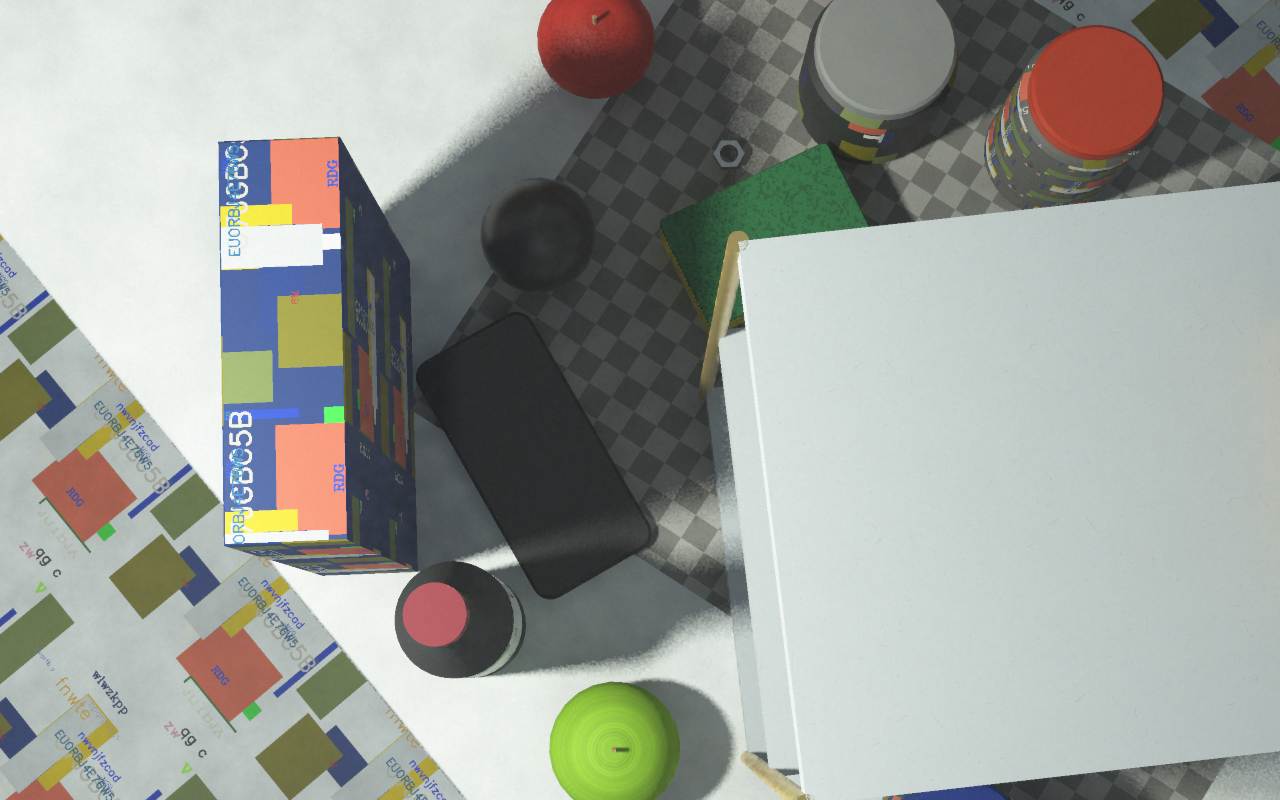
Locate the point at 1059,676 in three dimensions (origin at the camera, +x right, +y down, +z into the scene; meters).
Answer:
(0.156, 0.103, 0.768)

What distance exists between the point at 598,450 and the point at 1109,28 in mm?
371

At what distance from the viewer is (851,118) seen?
1.148 metres

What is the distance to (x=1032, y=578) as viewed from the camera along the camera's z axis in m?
0.773

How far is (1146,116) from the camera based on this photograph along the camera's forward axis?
109.3cm

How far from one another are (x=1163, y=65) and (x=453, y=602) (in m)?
1.196

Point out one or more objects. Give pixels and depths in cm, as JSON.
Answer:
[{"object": "nut", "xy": [733, 146], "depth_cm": 122.9}, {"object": "jar", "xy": [1074, 118], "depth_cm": 109.3}]

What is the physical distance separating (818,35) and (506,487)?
0.313 m

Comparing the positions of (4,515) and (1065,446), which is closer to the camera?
(1065,446)

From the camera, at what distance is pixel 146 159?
1236 mm

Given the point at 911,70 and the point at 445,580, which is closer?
the point at 445,580

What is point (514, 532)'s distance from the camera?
119.8cm

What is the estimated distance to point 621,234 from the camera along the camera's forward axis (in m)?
1.229

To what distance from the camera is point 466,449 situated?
1204 mm

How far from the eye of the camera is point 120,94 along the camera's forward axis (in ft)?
4.071

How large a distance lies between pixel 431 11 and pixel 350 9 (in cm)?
4.9

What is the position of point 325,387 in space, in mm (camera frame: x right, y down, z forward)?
(-141, -6, 928)

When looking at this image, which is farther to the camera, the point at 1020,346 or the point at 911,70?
the point at 911,70
